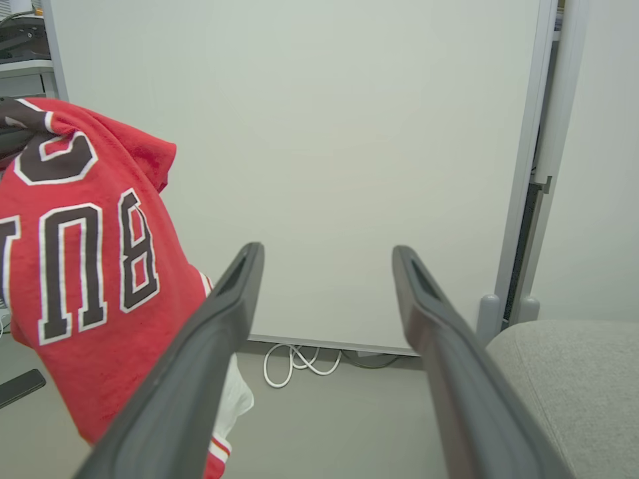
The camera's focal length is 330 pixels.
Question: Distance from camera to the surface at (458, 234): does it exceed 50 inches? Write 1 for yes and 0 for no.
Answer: 0

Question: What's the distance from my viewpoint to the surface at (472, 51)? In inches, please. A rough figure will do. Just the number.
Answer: 22

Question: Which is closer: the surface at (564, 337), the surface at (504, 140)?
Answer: surface at (564, 337)

